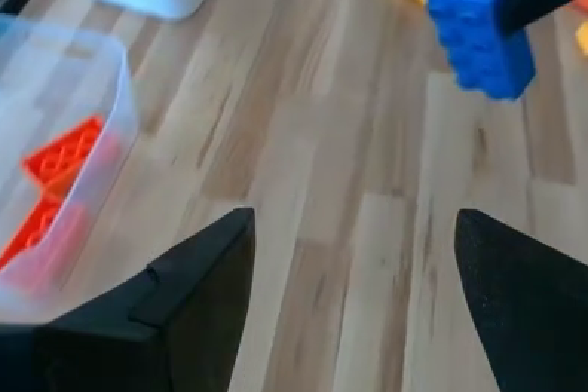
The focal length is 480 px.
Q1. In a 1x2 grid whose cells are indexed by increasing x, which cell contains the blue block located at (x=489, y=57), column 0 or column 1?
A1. column 1

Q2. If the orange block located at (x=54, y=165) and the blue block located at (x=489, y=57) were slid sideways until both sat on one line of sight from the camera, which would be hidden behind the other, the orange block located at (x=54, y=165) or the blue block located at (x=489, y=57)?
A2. the orange block

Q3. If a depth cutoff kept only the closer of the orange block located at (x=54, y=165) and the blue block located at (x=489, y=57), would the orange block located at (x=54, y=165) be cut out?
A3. yes

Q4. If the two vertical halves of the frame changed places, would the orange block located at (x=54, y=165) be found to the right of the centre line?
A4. yes

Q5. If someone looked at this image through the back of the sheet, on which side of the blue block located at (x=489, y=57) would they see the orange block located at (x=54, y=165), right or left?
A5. right

